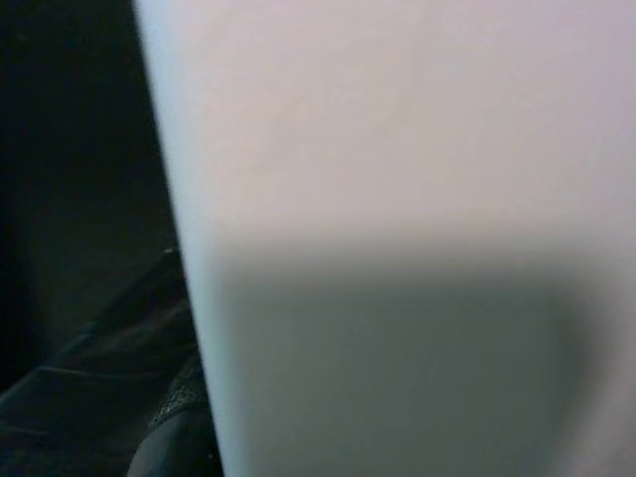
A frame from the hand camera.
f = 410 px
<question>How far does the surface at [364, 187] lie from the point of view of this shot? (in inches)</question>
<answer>2.5 in or so.</answer>
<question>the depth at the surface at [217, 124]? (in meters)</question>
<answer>That's 0.063 m.</answer>
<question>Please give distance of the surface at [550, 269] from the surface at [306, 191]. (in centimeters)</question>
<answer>The distance is about 4.1 cm.</answer>
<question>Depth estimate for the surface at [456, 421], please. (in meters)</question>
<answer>0.077 m.</answer>
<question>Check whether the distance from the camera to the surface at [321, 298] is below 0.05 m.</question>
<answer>no</answer>
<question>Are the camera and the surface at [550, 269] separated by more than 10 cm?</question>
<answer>no</answer>
